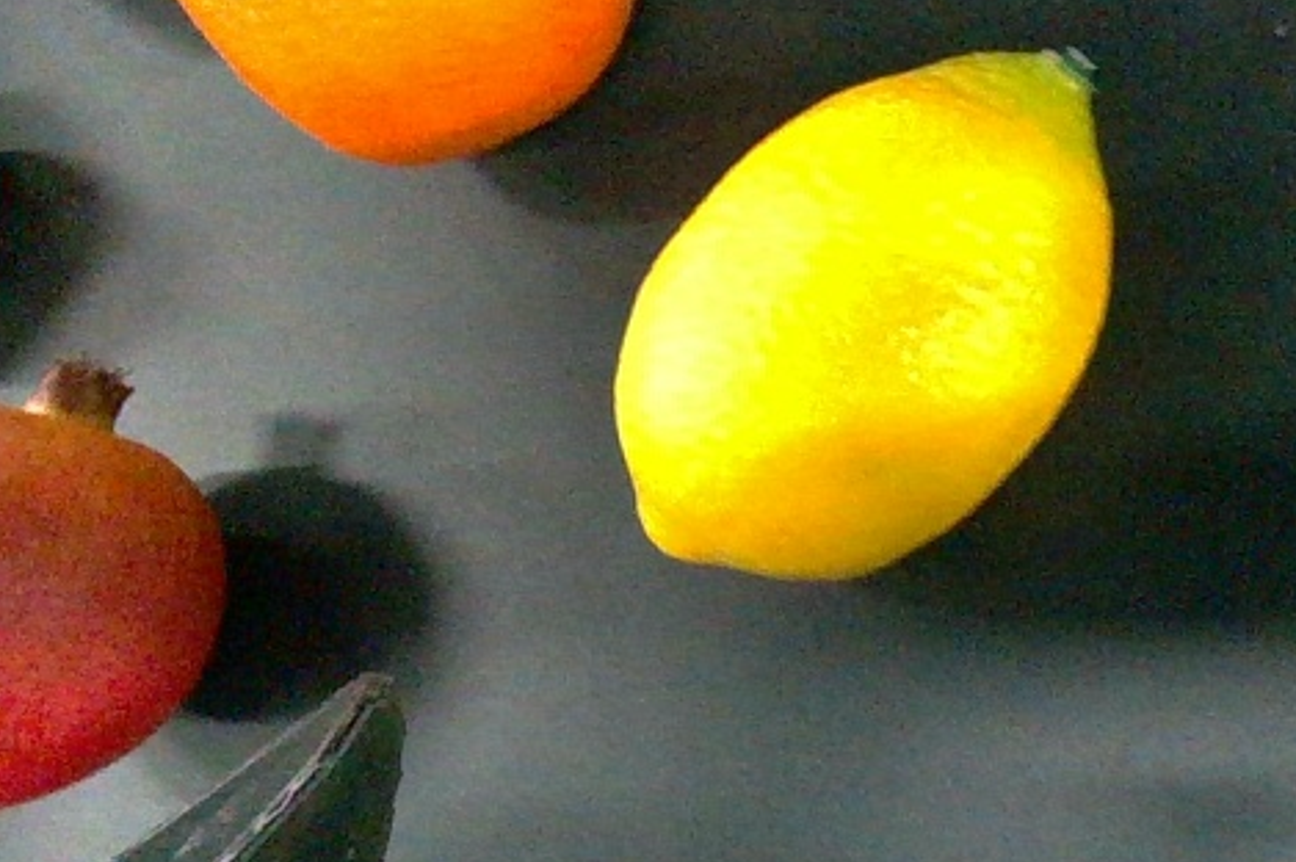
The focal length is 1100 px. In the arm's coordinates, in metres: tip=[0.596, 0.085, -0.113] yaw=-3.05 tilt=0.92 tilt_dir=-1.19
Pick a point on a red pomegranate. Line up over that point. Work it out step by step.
Red pomegranate: at (42, 611)
Where the gripper would land: (1009, 785)
Offset right in the image ≈ -0.156 m
Offset up in the image ≈ 0.026 m
Image right, in the arm's axes = (cos(yaw), sin(yaw)) = (cos(-3.05), sin(-3.05)) = (-0.996, -0.091)
Image up, in the arm's axes = (-sin(yaw), cos(yaw)) = (0.091, -0.996)
Move = offset right × image right + offset up × image up = -0.156 × (-0.996, -0.091) + 0.026 × (0.091, -0.996) = (0.158, -0.012) m
Target = tip + move = (0.596, 0.085) + (0.158, -0.012) = (0.754, 0.073) m
Distance to move = √(0.158² + (-0.012)²) = 0.158 m
Lined up before the move (within 0.02 m)? 0.158 ≥ 0.02, so no
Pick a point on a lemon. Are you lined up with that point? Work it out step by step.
Lemon: at (866, 319)
Where the gripper would land: (1009, 785)
Offset right in the image ≈ -0.005 m
Offset up in the image ≈ 0.054 m
Image right, in the arm's axes = (cos(yaw), sin(yaw)) = (cos(-3.05), sin(-3.05)) = (-0.996, -0.091)
Image up, in the arm's axes = (-sin(yaw), cos(yaw)) = (0.091, -0.996)
Move = offset right × image right + offset up × image up = -0.005 × (-0.996, -0.091) + 0.054 × (0.091, -0.996) = (0.010, -0.053) m
Target = tip + move = (0.596, 0.085) + (0.010, -0.053) = (0.606, 0.032) m
Distance to move = √(0.010² + (-0.053)²) = 0.054 m
Lined up (within 0.02 m)? 0.054 ≥ 0.02, so no
